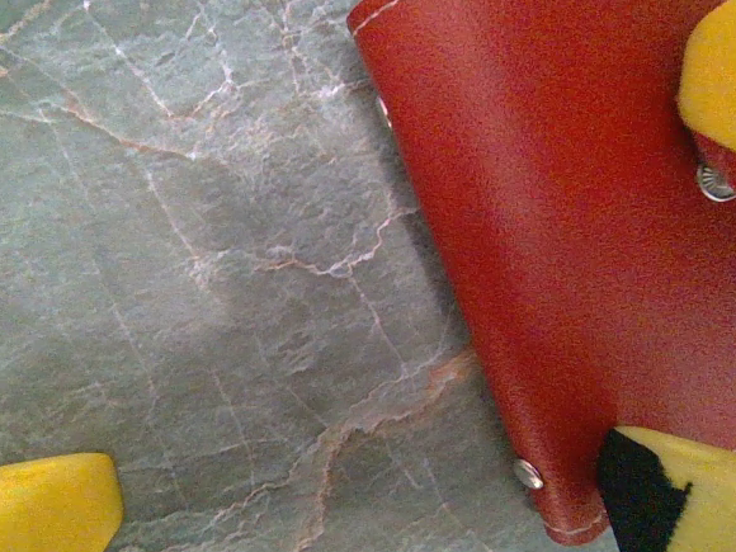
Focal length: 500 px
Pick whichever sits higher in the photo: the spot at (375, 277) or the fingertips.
the spot at (375, 277)
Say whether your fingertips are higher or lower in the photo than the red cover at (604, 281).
lower
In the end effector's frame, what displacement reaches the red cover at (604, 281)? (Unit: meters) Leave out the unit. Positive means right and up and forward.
[+0.043, +0.034, +0.007]
